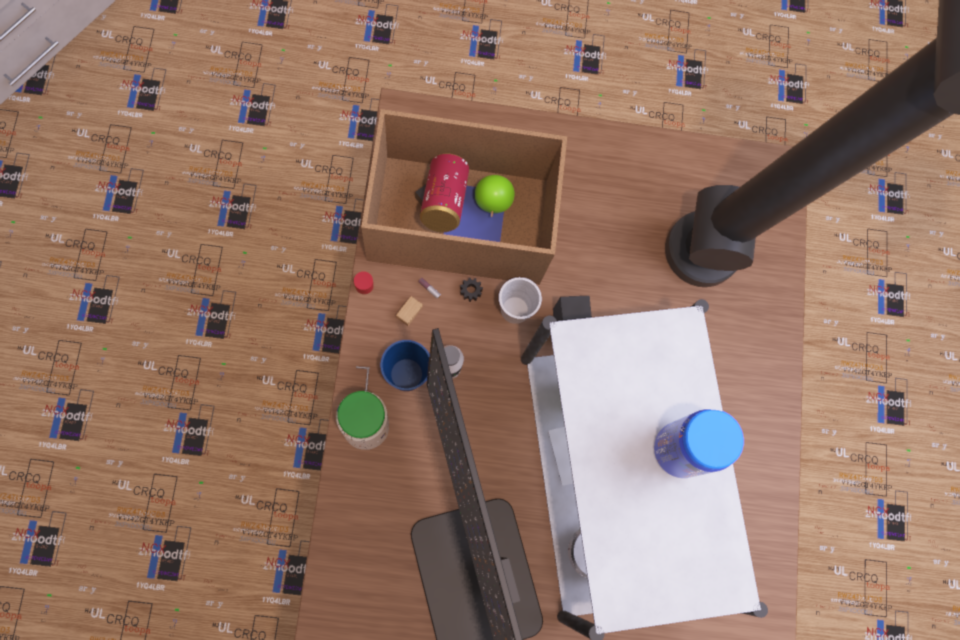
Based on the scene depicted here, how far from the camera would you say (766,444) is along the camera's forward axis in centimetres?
149.9

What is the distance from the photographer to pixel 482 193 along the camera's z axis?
1.499 metres

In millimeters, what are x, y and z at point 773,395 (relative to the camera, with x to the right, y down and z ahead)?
(502, 129, 1521)

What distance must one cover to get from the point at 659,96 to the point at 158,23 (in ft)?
4.616

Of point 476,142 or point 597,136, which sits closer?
point 476,142

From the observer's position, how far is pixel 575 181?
5.209 ft

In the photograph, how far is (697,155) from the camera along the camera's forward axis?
1618 mm

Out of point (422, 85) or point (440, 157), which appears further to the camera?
point (422, 85)

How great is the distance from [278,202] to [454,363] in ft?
3.741

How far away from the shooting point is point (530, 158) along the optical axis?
1.500 meters

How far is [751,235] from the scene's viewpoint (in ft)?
4.487

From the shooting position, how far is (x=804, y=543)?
224.1 centimetres

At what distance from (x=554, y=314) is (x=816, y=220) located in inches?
49.96

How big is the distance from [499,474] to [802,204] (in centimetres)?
62.6

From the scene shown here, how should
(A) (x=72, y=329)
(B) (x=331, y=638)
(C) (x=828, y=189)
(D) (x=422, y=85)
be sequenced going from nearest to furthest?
(C) (x=828, y=189), (B) (x=331, y=638), (A) (x=72, y=329), (D) (x=422, y=85)

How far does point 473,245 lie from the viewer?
137.7 centimetres

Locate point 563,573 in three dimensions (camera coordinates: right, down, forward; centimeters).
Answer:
(13.3, 40.4, 141.7)
